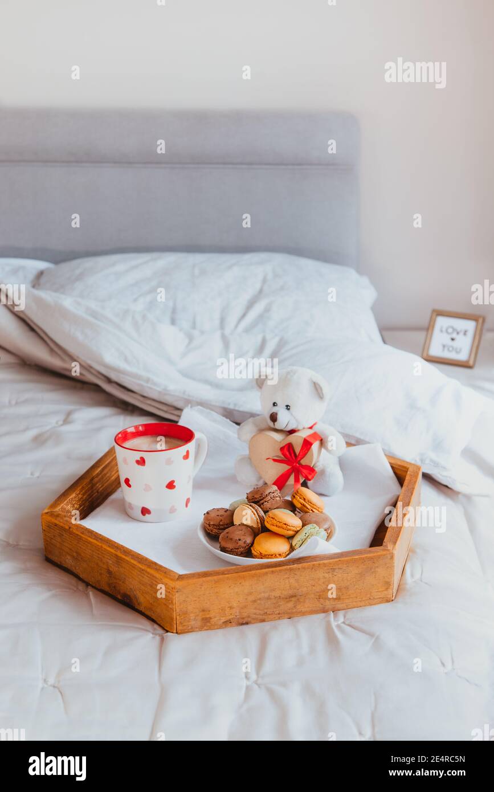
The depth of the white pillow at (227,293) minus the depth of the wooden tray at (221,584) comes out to 79.1 cm.
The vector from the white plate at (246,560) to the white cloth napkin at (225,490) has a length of 18.4 cm.
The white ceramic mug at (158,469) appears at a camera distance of 113.9 cm.
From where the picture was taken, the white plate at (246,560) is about 106.3 cm away.
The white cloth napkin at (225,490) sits 123.7 cm from the camera.
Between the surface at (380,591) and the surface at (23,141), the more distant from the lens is the surface at (23,141).
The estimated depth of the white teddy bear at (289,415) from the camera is 122.1 cm.
